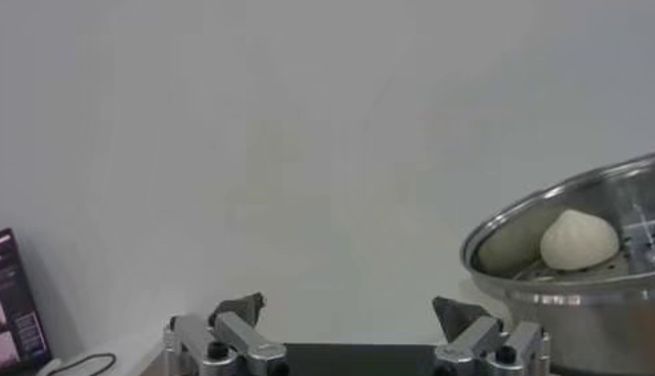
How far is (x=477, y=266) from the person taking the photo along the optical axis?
0.430 m

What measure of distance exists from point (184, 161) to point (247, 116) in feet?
0.431

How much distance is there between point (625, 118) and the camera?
2.114 feet

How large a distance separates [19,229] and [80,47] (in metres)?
0.334

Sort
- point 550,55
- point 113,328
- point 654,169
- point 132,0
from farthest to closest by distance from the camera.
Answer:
1. point 113,328
2. point 132,0
3. point 550,55
4. point 654,169

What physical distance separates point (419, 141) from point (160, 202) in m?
0.438

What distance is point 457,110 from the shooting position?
669 millimetres

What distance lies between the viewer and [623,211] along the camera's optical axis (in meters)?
0.471

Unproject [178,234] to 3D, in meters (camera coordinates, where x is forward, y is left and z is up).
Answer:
(0.740, 0.252, -0.079)

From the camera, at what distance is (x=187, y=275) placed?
749mm

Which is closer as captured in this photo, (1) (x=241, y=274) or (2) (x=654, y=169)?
(2) (x=654, y=169)

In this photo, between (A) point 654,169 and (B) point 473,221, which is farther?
(B) point 473,221

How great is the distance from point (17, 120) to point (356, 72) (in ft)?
1.893

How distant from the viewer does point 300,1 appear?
673 millimetres

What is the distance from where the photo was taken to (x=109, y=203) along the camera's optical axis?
2.441ft

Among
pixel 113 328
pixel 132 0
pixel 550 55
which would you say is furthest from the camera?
pixel 113 328

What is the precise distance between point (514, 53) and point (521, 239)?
0.309 m

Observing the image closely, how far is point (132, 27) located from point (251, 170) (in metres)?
0.298

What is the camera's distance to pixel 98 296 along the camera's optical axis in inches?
30.18

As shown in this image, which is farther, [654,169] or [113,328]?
[113,328]

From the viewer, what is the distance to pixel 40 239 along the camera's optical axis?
762 mm

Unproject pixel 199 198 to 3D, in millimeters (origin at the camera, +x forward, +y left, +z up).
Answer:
(729, 212, -18)

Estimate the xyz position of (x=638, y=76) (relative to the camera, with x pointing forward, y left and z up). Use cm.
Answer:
(63.4, -45.7, 16.4)
